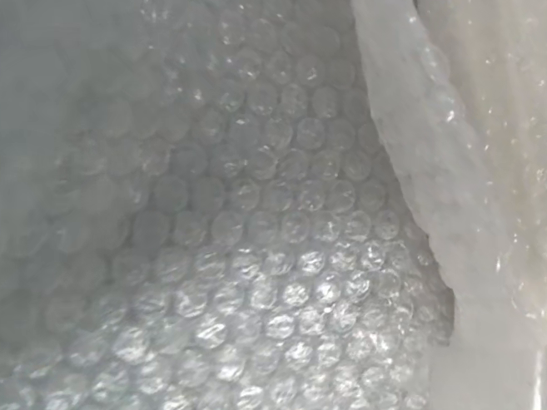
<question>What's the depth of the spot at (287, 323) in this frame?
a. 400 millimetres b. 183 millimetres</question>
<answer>b.</answer>
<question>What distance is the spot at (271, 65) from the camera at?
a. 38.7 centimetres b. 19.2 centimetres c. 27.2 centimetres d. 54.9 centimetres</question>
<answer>b.</answer>
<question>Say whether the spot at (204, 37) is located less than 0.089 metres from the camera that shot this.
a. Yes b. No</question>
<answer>b.</answer>
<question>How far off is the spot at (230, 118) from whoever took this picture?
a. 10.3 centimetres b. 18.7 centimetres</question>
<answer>b.</answer>
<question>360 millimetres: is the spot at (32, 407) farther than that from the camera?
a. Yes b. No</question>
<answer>b.</answer>
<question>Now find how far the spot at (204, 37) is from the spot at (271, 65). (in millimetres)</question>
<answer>20 millimetres</answer>
